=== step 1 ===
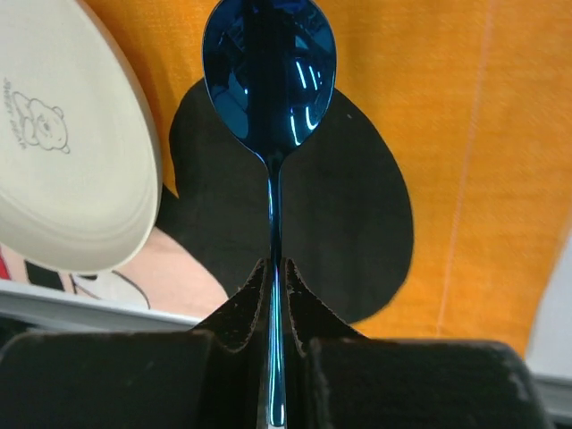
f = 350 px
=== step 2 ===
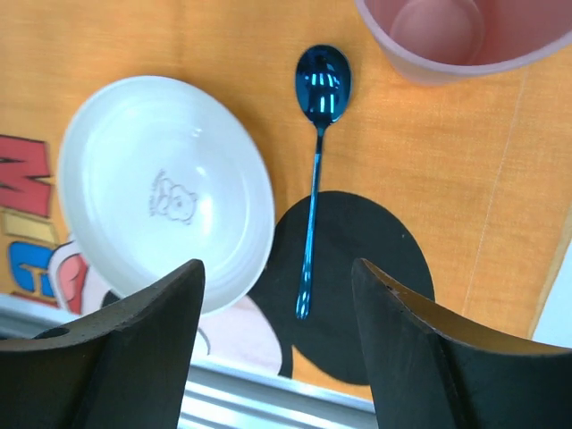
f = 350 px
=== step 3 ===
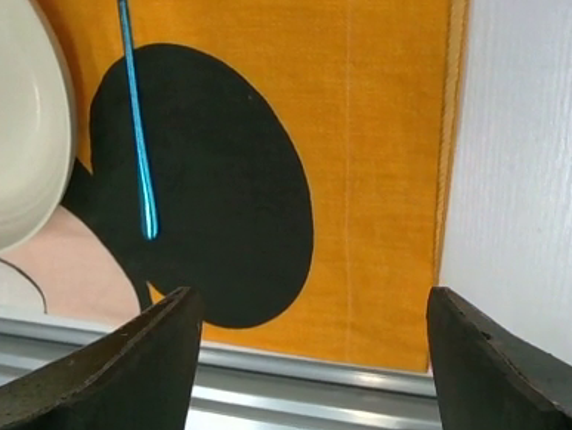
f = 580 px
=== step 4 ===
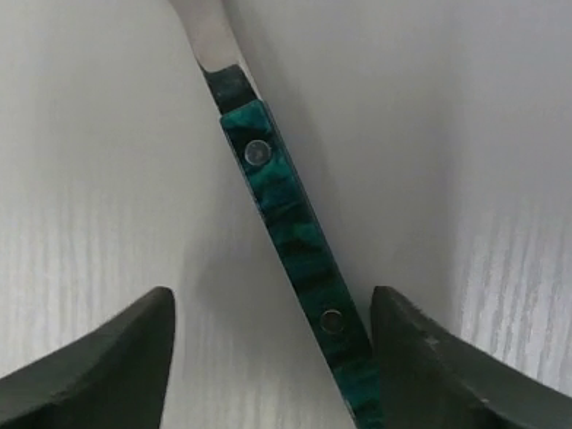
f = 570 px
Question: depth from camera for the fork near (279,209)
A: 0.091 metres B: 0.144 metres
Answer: B

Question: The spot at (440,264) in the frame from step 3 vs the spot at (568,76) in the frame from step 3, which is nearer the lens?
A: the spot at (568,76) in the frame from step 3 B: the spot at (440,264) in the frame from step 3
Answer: A

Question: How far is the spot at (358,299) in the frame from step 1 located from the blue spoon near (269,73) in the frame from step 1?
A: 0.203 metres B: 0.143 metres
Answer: B

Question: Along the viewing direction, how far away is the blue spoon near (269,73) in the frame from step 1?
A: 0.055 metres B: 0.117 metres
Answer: B

